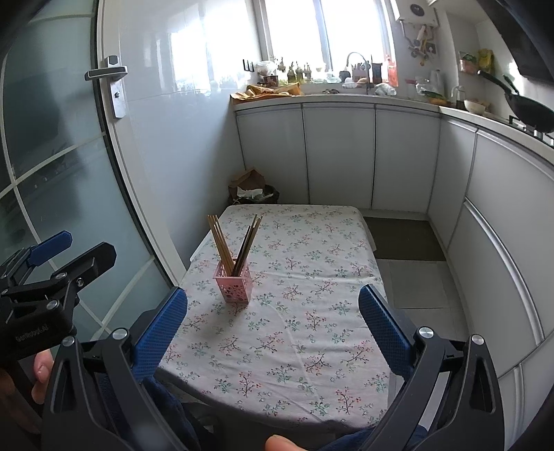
Report the depth value at pixel (314, 150). Use inches. A rough figure will do. Tell me briefly.
The depth is 45 in.
What is the true 3D distance from pixel (375, 321) to pixel (314, 150)? Use inches. A rough figure will do. Tell me briefly.
Somewhere around 46 in.
Can you tell how far pixel (188, 261) is from the camera? Use inches. A rough figure will do. Tell me briefly.
The depth is 34 in.
Range to pixel (375, 321)? Use inches. A rough figure will do. Tell me briefly.
Estimated at 4 in.
